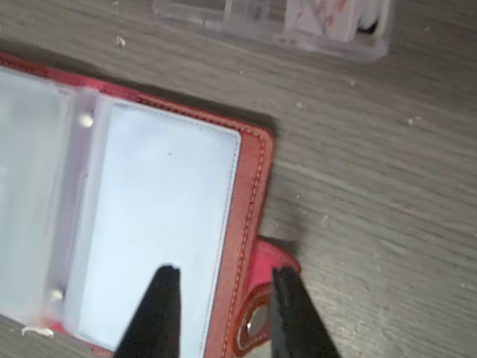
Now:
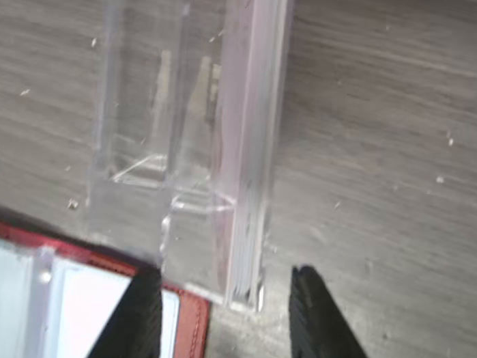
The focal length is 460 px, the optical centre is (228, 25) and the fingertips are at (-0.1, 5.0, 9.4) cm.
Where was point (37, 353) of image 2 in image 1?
[75, 205]
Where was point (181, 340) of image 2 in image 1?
[241, 186]
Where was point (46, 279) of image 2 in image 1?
[88, 122]
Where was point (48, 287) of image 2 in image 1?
[91, 130]
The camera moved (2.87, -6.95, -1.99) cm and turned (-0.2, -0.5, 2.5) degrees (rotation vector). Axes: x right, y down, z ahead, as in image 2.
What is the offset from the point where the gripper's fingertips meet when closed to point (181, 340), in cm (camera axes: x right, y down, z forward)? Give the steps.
In image 1: (241, 186)
Lens distortion: small
With the camera's turn undone = (241, 186) rotated by (0.2, 0.5, -2.5) degrees = (252, 183)
Parallax in y = 183 - 340 = -157 px
Pixels from centre = 183 - 25 = 158 px
Depth = (focal length * move down - pixels from centre * move ahead) / parallax = (460 * (-6.95) - 158 * (-1.99)) / (-157) = (-3197 - (-314.42)) / (-157) = -2882.58 / (-157) = 18.4 cm
Right of the camera ~ -1.8 cm
Down from the camera ~ 11.8 cm
From the fingertips = (right, down, depth) - fingertips = (-1.8, 11.8, 18.4) - (-0.1, 5.0, 9.4) = (-1.7, 6.8, 9.0) cm
Between the fingers? no
